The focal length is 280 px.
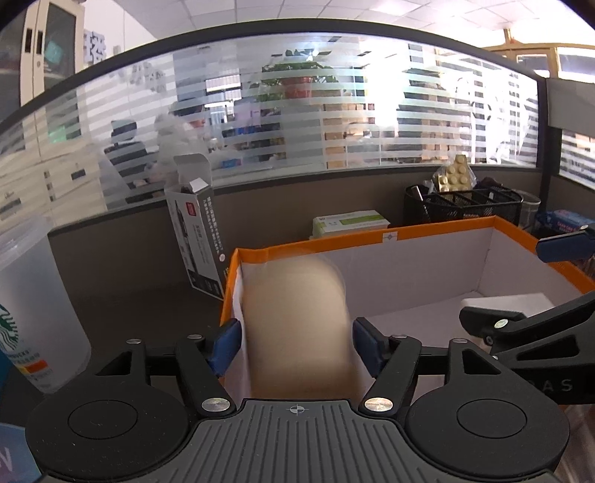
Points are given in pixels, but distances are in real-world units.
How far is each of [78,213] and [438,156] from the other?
559mm

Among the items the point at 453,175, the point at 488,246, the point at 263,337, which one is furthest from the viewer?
the point at 453,175

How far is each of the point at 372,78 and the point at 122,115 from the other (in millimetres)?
335

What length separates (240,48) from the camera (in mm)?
266

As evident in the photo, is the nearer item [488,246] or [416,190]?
[488,246]

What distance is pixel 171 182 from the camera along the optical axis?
0.318 metres

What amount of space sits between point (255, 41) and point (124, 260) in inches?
13.81

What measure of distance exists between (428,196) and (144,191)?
382 millimetres

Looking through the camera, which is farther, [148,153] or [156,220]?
[156,220]

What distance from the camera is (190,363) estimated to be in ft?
0.256

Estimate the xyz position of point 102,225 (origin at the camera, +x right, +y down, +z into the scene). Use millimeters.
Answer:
(-281, -44, 324)

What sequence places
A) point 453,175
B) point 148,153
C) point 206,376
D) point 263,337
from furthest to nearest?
point 453,175 > point 148,153 > point 263,337 > point 206,376

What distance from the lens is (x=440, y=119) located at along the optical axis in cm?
34.7

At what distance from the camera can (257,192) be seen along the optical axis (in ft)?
1.154

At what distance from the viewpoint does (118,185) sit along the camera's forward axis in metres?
0.313

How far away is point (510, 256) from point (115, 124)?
498 mm

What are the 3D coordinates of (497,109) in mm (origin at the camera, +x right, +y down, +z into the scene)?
(353, -262, 347)

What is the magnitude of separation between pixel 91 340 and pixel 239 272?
0.830ft

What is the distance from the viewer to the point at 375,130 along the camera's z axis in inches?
13.53

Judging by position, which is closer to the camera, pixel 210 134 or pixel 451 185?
pixel 210 134

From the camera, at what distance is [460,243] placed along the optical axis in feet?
0.850

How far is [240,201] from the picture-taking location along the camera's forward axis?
1.158ft

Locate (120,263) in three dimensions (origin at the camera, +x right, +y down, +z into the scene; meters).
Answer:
(-0.265, 0.010, 0.352)
